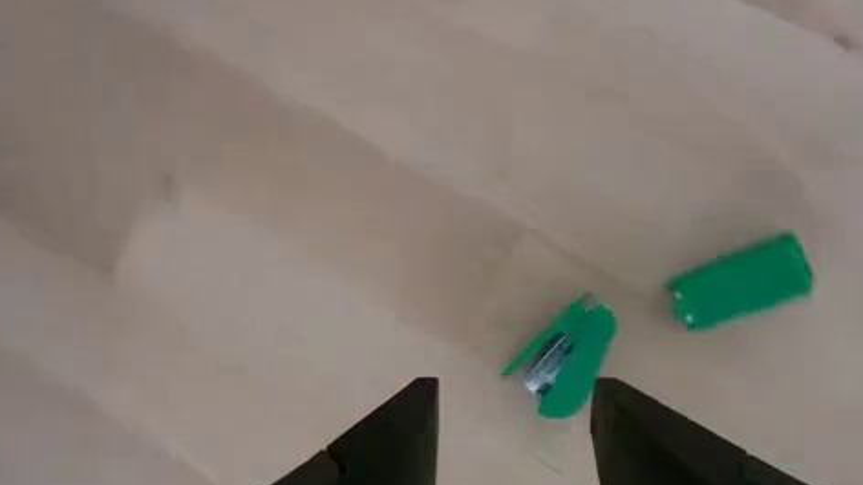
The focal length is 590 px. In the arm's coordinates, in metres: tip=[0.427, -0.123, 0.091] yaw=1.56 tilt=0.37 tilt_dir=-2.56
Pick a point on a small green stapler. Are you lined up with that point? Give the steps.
Small green stapler: pixel (564, 354)
Where the gripper would land: (547, 347)
Error right in the picture ≈ 0.006 m
Error up in the picture ≈ -0.002 m
Picture right, in the arm's axes = (cos(yaw), sin(yaw)) = (cos(1.56), sin(1.56)) = (0.011, 1.000)
Picture up, in the arm's axes = (-sin(yaw), cos(yaw)) = (-1.000, 0.011)
Move = error right * picture right + error up * picture up = 0.006 * (0.011, 1.000) + (-0.002) * (-1.000, 0.011) = (0.002, 0.006) m
Goal = tip + move = (0.427, -0.123) + (0.002, 0.006) = (0.429, -0.117) m
Distance to move = sqrt(0.002^2 + 0.006^2) = 0.006 m
Lined up (within 0.02 m)? 0.006 < 0.02, so yes
